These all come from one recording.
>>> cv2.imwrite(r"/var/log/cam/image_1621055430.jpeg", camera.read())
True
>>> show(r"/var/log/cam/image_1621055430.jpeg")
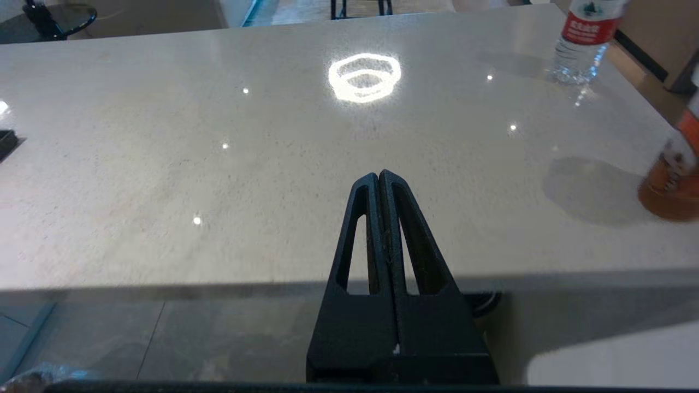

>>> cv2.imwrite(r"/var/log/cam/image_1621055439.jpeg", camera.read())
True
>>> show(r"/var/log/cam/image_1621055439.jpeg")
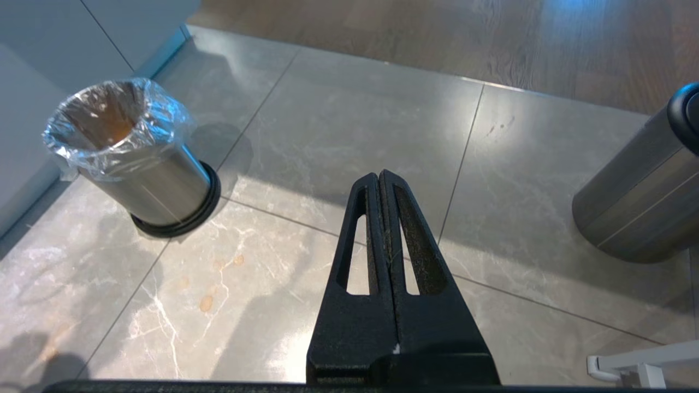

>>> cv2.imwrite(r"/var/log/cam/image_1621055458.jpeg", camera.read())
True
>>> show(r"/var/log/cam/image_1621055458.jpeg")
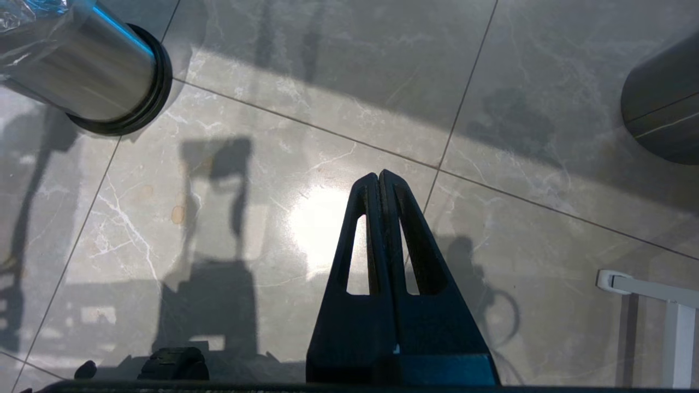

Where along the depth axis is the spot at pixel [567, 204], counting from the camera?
0.604 meters.
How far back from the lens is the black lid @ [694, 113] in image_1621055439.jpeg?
0.538 meters.
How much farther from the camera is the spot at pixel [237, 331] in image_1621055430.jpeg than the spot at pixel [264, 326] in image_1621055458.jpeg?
0.516 meters.
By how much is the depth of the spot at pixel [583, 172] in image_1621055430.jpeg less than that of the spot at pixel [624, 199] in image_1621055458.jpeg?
0.211 meters.
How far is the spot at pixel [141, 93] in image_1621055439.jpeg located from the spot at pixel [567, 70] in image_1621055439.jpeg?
1.112 meters.
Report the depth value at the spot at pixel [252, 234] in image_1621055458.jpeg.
0.635 meters.
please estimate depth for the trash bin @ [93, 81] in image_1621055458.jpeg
0.535 meters.
